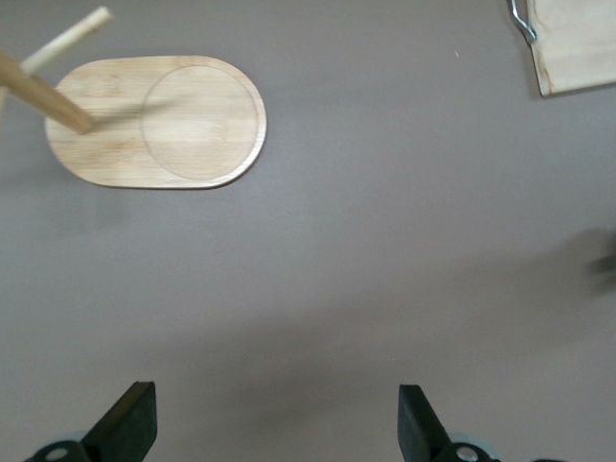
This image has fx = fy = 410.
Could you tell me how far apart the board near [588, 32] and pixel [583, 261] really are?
I get 26.0 cm.

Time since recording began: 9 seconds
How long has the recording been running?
9 seconds

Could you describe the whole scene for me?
A pale wooden piece with rounded ends and a circular outline lies at the upper left, with wooden sticks or posts crossing at its left side. Part of another light wooden piece with a metal fitting shows at the upper right. Two dark gripper fingers reach in from the bottom edge, and soft shadows fall across the mostly empty grey surface.

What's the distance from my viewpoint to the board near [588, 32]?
The camera is 46.6 cm from the board near [588, 32].

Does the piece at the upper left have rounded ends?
Yes, it does.

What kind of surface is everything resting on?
Everything rests on a plain, smooth grey surface.

